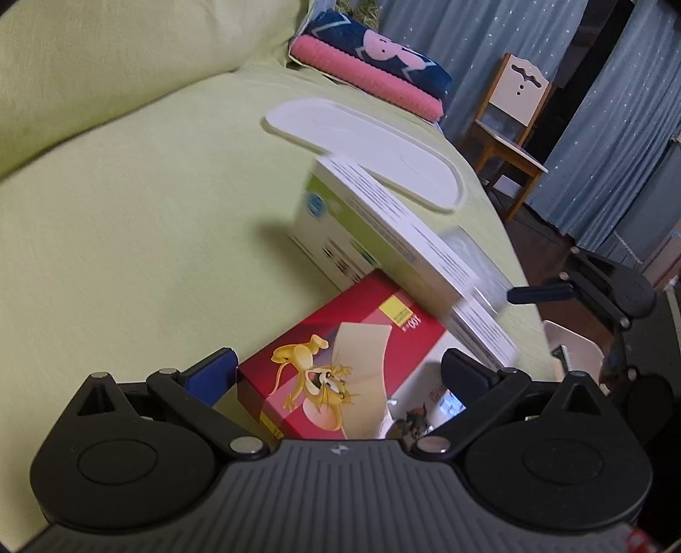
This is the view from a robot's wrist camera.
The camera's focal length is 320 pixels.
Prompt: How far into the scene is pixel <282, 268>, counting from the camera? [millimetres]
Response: 233 mm

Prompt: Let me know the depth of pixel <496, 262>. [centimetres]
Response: 36.8 cm

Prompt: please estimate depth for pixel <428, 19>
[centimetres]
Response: 137.4 cm

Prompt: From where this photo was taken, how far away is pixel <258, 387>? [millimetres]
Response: 123 mm

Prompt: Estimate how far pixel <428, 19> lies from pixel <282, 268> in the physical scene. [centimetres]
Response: 199.0 cm

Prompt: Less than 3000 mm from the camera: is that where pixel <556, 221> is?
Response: Yes

